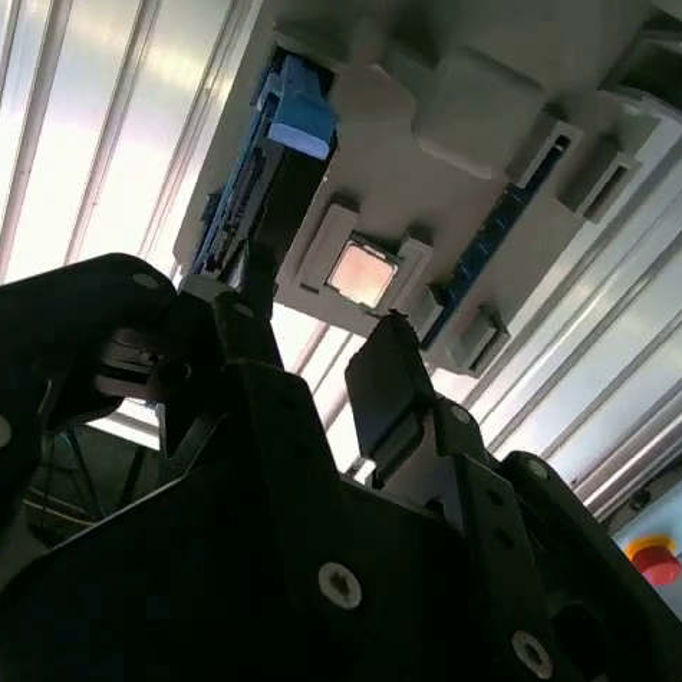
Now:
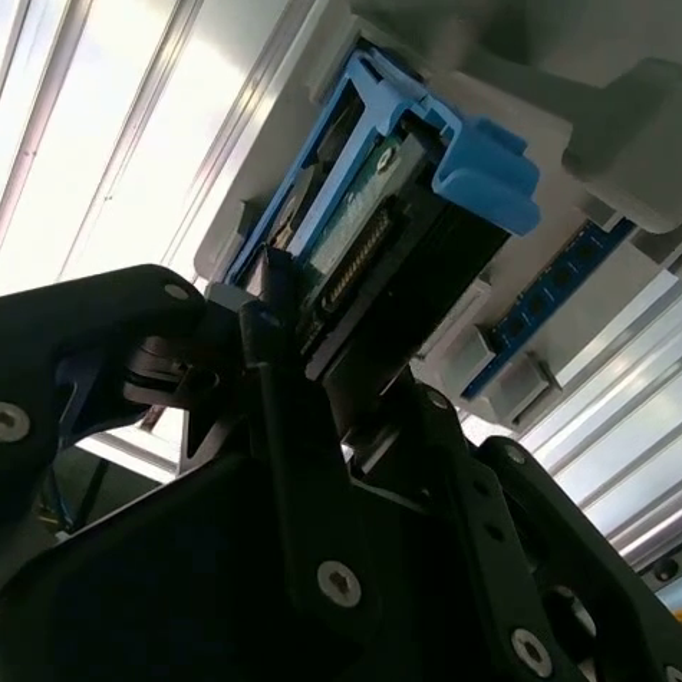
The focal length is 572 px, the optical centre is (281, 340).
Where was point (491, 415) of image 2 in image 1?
[453, 365]
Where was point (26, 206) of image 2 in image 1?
[27, 217]
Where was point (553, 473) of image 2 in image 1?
[523, 416]
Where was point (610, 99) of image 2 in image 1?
[436, 80]
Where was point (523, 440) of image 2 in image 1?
[490, 390]
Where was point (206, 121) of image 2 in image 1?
[168, 129]
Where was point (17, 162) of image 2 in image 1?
[16, 180]
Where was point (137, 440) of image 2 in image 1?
[144, 416]
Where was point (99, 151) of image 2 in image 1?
[83, 164]
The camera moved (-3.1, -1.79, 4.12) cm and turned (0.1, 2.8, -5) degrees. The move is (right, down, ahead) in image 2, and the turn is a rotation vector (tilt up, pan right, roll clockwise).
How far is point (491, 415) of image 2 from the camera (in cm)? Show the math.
Match in image 1: (453, 365)
Lens distortion: small
Corrected for the turn = (453, 365) rotated by (-0.1, -2.8, 5) degrees = (420, 379)
Disparity in x = 420 - 491 = -71 px
Pixels from centre = 420 - 281 = 139 px
Depth = (focal length × move right - pixels from centre × move ahead) / disparity = (572 × (-3.1) - 139 × 4.12) / (-71) = (-1773.2 - 572.68) / (-71) = -2345.88 / (-71) = 33.0 cm
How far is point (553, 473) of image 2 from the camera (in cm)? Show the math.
Match in image 1: (523, 416)
Lens distortion: small
Corrected for the turn = (523, 416) rotated by (-0.1, -2.8, 5) degrees = (483, 435)
Disparity in x = 483 - 553 = -70 px
Pixels from centre = 483 - 281 = 202 px
Depth = (focal length × move right - pixels from centre × move ahead) / disparity = (572 × (-3.1) - 202 × 4.12) / (-70) = (-1773.2 - 832.24) / (-70) = -2605.44 / (-70) = 37.2 cm
